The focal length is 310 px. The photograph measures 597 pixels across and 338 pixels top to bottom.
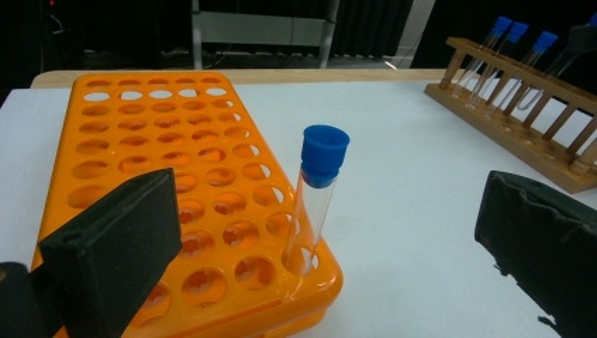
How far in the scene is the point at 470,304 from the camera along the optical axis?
0.20 m

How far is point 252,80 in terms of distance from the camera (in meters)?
0.46

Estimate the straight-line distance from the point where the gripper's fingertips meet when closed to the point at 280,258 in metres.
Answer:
0.05

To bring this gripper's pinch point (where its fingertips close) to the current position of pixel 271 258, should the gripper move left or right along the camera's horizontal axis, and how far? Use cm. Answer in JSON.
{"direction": "left", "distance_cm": 2.3}

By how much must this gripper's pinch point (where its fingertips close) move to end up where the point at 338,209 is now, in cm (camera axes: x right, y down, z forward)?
(2.3, 2.4, 13.4)

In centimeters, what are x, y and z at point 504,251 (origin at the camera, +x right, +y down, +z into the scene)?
(5.3, 2.1, 7.8)

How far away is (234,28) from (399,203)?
5.278 feet

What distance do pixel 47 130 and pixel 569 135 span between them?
63.3 cm

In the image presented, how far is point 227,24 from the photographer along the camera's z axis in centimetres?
158.3

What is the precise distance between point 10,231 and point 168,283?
0.14 m

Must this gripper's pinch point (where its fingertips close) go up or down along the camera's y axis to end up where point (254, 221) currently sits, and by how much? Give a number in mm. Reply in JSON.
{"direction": "down", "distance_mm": 20}

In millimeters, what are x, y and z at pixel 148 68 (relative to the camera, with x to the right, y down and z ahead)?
(-771, -522, 1561)

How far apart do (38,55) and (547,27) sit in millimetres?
1766

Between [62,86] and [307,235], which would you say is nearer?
[307,235]

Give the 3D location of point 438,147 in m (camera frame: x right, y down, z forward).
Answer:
(0.162, -0.026, 0.354)

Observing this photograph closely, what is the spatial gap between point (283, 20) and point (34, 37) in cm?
109.7

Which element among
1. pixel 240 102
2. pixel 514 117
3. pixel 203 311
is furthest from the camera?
pixel 514 117

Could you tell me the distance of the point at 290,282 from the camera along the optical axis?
0.14 m

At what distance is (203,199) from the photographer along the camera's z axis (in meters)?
0.17

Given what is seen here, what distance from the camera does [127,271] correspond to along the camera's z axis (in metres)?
0.07

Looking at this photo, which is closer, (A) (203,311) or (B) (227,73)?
(A) (203,311)

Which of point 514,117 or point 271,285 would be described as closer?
point 271,285

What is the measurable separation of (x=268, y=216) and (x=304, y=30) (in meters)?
1.80

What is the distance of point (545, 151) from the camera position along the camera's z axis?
35.9cm

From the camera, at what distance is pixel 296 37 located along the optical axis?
176.9 centimetres

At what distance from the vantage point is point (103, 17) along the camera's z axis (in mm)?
1504

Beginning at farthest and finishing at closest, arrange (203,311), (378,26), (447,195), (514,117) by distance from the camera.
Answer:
(378,26)
(514,117)
(447,195)
(203,311)
